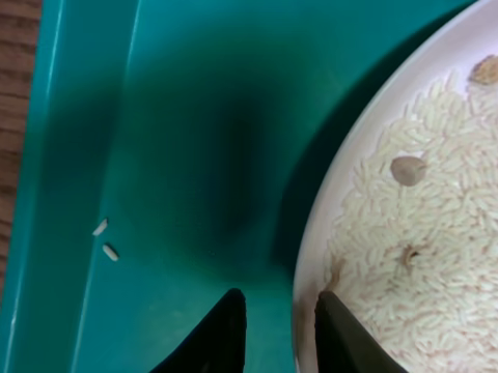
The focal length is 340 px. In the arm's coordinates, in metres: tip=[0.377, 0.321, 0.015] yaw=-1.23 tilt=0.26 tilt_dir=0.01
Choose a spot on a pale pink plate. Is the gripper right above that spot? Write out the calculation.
Pale pink plate: at (475, 29)
Spot straight below the gripper: (274, 282)
Offset right in the picture ≈ 0.053 m
Offset up in the picture ≈ 0.077 m
Picture right, in the arm's axes = (cos(yaw), sin(yaw)) = (cos(-1.23), sin(-1.23)) = (0.334, -0.942)
Picture up, in the arm's axes = (-sin(yaw), cos(yaw)) = (0.942, 0.334)
Move = offset right × picture right + offset up × picture up = 0.053 × (0.334, -0.942) + 0.077 × (0.942, 0.334) = (0.090, -0.024) m
New position = tip + move = (0.377, 0.321) + (0.090, -0.024) = (0.467, 0.297) m
Length of the move = √(0.090² + (-0.024)²) = 0.093 m
Lined up (within 0.02 m)? 0.093 ≥ 0.02, so no
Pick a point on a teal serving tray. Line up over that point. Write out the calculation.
Teal serving tray: at (158, 123)
Spot straight below the gripper: (274, 282)
Offset right in the picture ≈ -0.036 m
Offset up in the picture ≈ 0.051 m
Picture right, in the arm's axes = (cos(yaw), sin(yaw)) = (cos(-1.23), sin(-1.23)) = (0.334, -0.942)
Picture up, in the arm's axes = (-sin(yaw), cos(yaw)) = (0.942, 0.334)
Move = offset right × picture right + offset up × picture up = -0.036 × (0.334, -0.942) + 0.051 × (0.942, 0.334) = (0.036, 0.051) m
New position = tip + move = (0.377, 0.321) + (0.036, 0.051) = (0.413, 0.372) m
Length of the move = √(0.036² + 0.051²) = 0.062 m
Lined up to begin with (within 0.02 m)? 0.062 ≥ 0.02, so no
